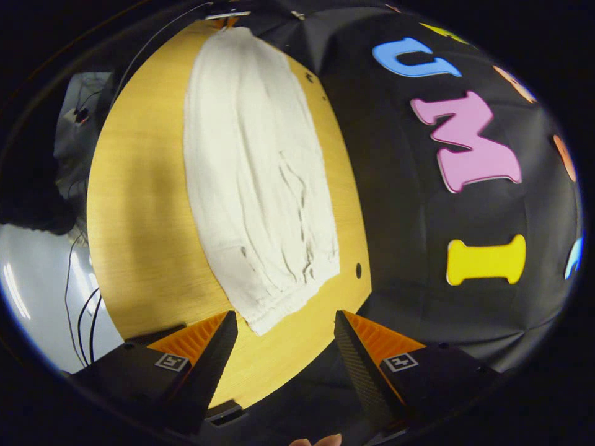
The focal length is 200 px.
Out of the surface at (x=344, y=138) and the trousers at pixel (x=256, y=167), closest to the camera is the trousers at pixel (x=256, y=167).
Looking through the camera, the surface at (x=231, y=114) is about 24.5 centimeters away.
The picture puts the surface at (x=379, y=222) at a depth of 68.7 centimeters.
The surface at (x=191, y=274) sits 18.3 centimeters from the camera.
